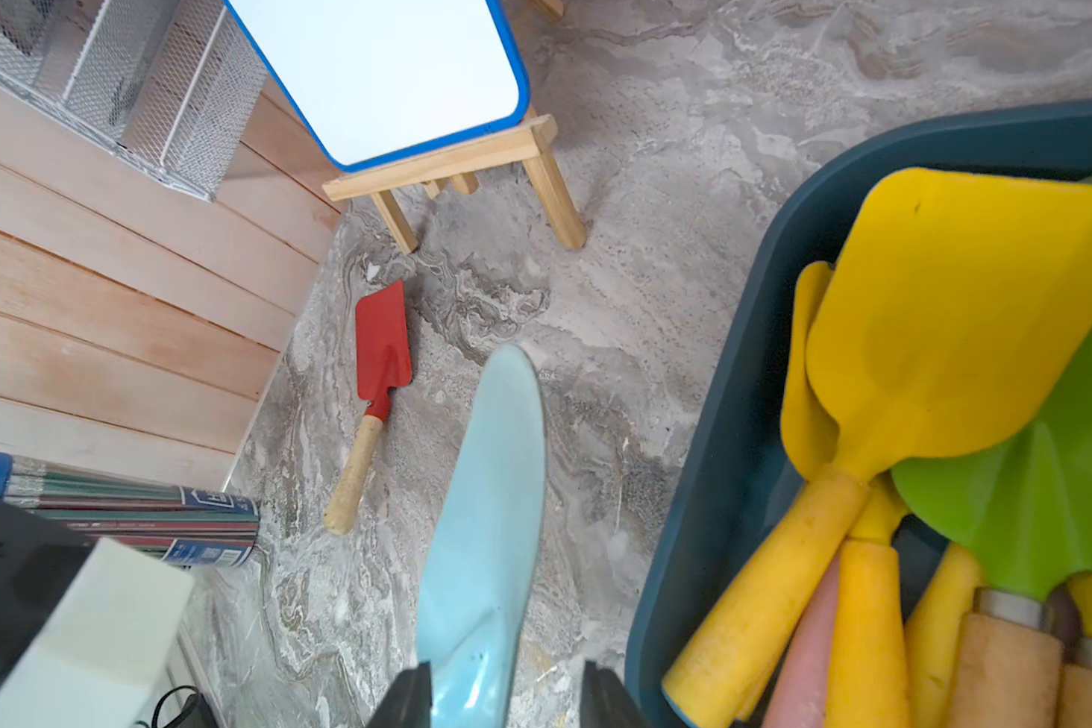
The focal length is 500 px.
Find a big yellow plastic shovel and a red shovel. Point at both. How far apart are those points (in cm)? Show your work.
Big yellow plastic shovel: pixel (983, 268), depth ≈ 16.1 cm
Red shovel: pixel (382, 333), depth ≈ 43.4 cm
Gap across the image ≈ 26.4 cm
Depth gap = 43.4 − 16.1 = 27.3 cm
Distance = √(gap across the image² + depth gap²) = √(26.4² + 27.3²) = 38.0 cm
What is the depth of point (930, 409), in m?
0.17
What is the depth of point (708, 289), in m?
0.28
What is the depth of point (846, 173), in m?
0.19
